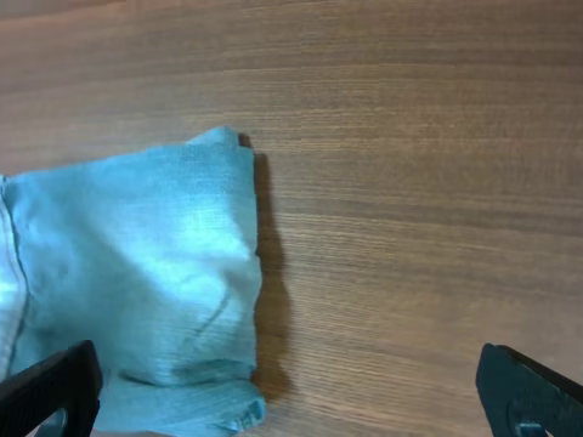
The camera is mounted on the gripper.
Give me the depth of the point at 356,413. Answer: Around 28.7 centimeters
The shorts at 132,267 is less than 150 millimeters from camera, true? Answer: No
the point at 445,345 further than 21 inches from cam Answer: No
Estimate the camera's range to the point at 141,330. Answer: Around 29.8 centimeters
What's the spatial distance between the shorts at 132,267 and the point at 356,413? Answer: Around 20.8 centimeters
